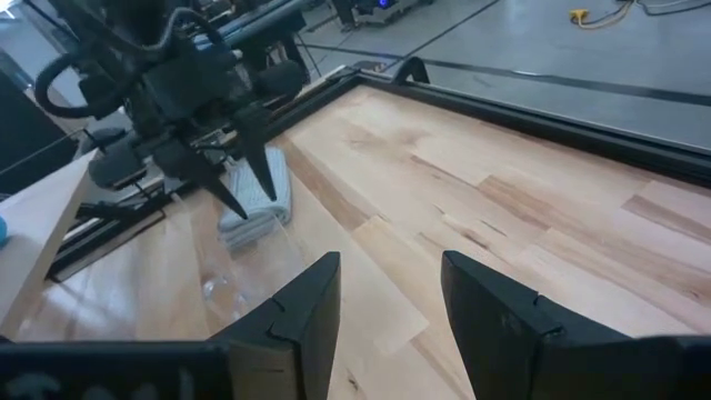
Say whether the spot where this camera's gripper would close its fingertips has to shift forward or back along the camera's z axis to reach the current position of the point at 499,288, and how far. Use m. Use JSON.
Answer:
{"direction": "back", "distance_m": 0.031}

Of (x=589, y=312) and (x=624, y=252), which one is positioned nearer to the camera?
(x=589, y=312)

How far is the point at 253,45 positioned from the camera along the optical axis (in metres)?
1.000

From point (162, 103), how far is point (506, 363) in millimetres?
272

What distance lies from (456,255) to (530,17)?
350.2cm

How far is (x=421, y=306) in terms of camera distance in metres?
0.296

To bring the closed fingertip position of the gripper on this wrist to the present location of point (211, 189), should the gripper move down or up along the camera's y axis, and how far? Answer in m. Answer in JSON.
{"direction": "up", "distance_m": 0.029}

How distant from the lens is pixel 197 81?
24.8 cm

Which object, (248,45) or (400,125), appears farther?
(248,45)

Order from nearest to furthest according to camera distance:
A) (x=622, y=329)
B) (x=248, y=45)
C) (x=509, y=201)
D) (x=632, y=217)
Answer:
(x=622, y=329) < (x=632, y=217) < (x=509, y=201) < (x=248, y=45)

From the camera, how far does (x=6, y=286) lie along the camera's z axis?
0.274 m

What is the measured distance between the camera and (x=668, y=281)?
23.6 centimetres

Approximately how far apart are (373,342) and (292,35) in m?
1.004

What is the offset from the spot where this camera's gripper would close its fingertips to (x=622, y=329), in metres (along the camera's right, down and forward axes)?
(0.157, 0.062, 0.116)

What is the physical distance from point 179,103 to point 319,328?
0.235 meters

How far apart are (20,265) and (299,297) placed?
34.9 cm

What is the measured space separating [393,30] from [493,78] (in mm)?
2054

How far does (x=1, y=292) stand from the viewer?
10.54 inches

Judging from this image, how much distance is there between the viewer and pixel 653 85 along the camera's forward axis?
1715 mm

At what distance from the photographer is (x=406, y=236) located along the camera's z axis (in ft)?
1.190

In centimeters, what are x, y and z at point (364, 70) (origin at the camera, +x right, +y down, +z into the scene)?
(1.7, -26.9, 73.6)

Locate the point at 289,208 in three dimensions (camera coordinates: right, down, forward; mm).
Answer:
(-86, 8, 465)

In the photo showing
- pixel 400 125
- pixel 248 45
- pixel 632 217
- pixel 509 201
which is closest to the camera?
pixel 632 217

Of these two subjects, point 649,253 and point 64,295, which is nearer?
point 649,253

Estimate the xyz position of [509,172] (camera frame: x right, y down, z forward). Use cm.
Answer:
(15.9, -3.1, 37.3)

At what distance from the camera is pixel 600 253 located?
269 millimetres

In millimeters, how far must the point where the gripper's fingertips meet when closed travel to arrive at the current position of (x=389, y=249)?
252
